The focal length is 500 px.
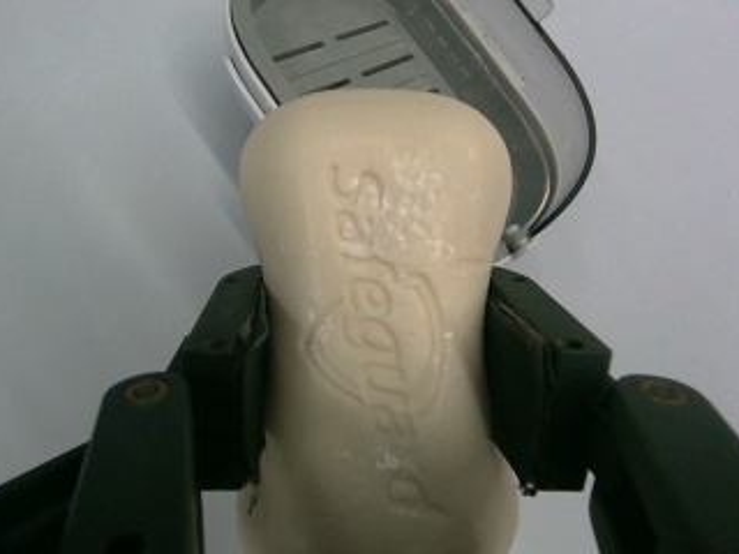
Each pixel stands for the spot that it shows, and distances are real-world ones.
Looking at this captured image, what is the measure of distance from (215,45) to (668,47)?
0.211 metres

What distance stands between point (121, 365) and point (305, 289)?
0.420ft

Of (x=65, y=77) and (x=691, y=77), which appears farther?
(x=691, y=77)

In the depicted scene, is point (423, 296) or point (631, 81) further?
point (631, 81)

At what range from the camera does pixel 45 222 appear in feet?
0.580

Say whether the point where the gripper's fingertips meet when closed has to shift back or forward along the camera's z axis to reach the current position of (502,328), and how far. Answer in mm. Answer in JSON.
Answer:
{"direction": "back", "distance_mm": 30}

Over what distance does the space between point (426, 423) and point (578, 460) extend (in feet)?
0.072

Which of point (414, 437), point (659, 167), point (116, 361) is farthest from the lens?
point (659, 167)

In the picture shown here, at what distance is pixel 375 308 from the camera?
0.254ft

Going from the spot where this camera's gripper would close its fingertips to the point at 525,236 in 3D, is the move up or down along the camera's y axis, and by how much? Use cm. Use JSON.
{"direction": "up", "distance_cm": 1.9}

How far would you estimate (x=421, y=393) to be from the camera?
7.8 cm

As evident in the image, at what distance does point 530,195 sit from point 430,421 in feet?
0.386

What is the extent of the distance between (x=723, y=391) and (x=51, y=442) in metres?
0.262

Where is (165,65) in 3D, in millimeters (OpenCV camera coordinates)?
(-83, -86, 197)

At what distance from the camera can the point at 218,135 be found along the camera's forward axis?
7.70 inches

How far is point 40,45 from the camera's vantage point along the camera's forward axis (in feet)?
0.617

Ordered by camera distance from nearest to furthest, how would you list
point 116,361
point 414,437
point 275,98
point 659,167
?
point 414,437
point 275,98
point 116,361
point 659,167

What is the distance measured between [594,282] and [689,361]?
0.166 ft

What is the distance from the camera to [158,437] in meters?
0.056

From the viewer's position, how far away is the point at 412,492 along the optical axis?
0.250 feet

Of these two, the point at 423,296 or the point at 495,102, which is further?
the point at 495,102

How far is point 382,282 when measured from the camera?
0.078 metres

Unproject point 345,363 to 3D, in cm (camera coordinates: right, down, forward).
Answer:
(-0.4, 1.3, 7.7)

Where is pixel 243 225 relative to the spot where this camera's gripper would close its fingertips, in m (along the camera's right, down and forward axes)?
(-0.048, -0.027, 0.078)

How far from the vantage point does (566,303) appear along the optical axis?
0.211m

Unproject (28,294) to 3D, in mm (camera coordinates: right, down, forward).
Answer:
(-123, 6, 172)

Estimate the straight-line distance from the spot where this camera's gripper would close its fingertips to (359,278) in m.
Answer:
0.036
